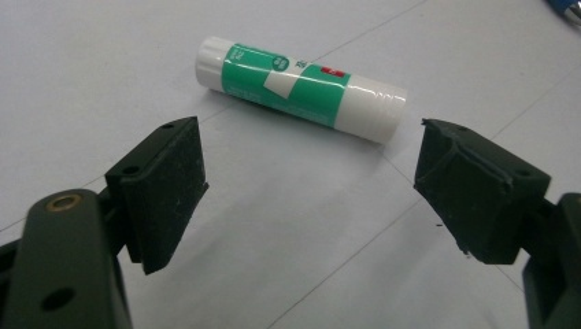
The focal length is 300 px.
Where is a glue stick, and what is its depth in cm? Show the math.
Location: (333, 98)
Endpoints: (199, 55), (399, 118)
Span in pixels = sqrt((399 - 199)**2 + (118 - 55)**2) = 210 px
Physical span ~ 9.5 cm
Depth = focal length * physical span / span in pixels = 300 * 9.5 / 210 = 13.6 cm
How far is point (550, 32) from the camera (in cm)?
17.7
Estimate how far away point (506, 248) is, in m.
0.074
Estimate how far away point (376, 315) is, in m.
0.106
